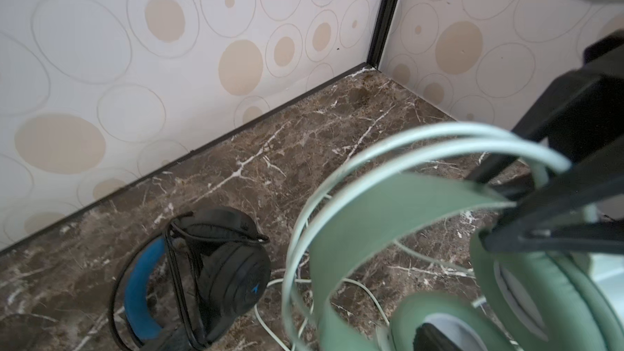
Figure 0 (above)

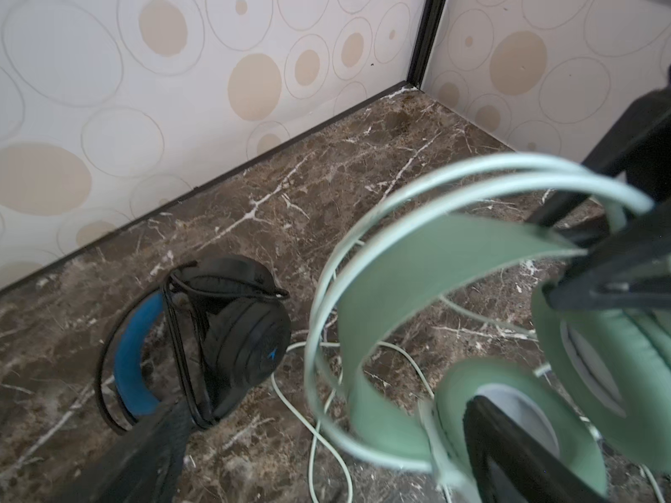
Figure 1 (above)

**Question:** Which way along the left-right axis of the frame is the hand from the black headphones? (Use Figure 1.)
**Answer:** right

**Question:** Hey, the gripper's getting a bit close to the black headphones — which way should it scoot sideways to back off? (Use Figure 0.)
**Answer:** right

